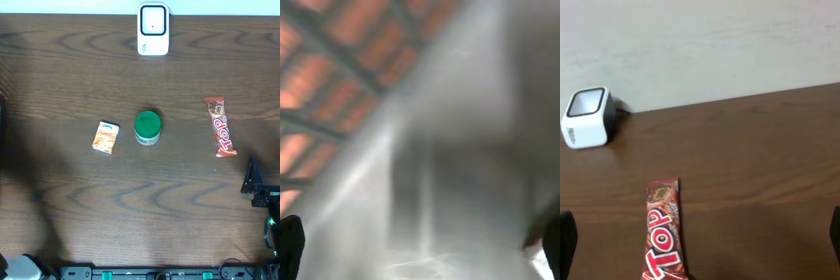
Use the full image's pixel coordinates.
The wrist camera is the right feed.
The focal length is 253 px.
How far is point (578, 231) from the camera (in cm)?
32.0
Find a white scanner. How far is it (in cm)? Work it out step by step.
Location: (587, 117)
Opposite edges: (563, 117), (615, 117)
Apparent size = 615 - 563 = 52 px
Actual size: about 10.0 cm
Distance from the camera = focal length * actual size / apparent size = 253 * 10.0 / 52 = 48.7 cm
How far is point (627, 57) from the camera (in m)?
0.551
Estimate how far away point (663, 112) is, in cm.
59.0
